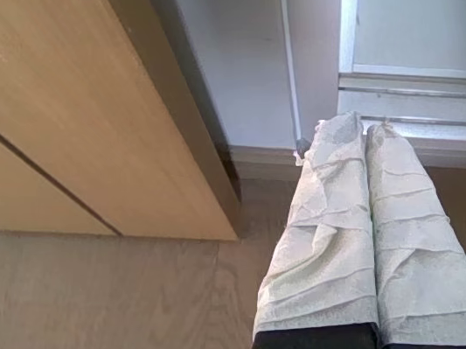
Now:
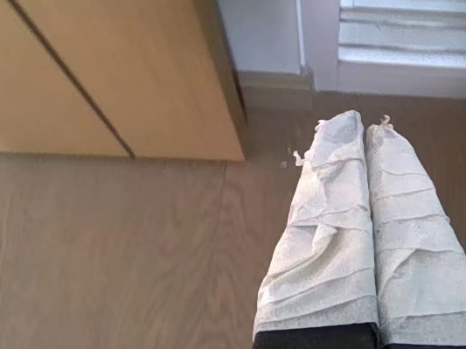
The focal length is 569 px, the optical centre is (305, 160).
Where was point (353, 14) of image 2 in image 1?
[352, 81]
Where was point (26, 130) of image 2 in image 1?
[5, 215]
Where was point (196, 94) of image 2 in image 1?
[183, 191]
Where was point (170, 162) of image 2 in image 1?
[159, 239]
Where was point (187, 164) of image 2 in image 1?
[178, 242]
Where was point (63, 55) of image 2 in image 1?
[37, 161]
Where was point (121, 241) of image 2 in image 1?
[108, 328]
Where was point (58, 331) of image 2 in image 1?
out of view
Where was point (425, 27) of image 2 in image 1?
[429, 96]
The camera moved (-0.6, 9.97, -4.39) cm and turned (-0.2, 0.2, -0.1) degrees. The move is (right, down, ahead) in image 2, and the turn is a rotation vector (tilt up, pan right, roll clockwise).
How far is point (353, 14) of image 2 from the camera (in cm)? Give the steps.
In image 1: (352, 81)
Lens distortion: small
With the camera's turn undone = (352, 81) rotated by (0.2, -0.2, 0.1) degrees = (350, 79)
Parallax in y = 79 - 14 = 65 px
Pixels from centre = 79 - 160 = -81 px
Depth = (focal length * move down - pixels from centre * move ahead) / parallax = (569 * 9.97 - (-81) * (-4.39)) / 65 = (5672.93 - 355.59) / 65 = 5317.34 / 65 = 81.8 cm
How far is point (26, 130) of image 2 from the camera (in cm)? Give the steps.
In image 1: (5, 215)
Lens distortion: small
With the camera's turn undone = (5, 215) rotated by (0.2, -0.2, 0.1) degrees = (2, 213)
Parallax in y = 213 - 130 = 83 px
Pixels from centre = 213 - 160 = 53 px
Depth = (focal length * move down - pixels from centre * move ahead) / parallax = (569 * 9.97 - 53 * (-4.39)) / 83 = (5672.93 - (-232.67)) / 83 = 5905.6 / 83 = 71.2 cm
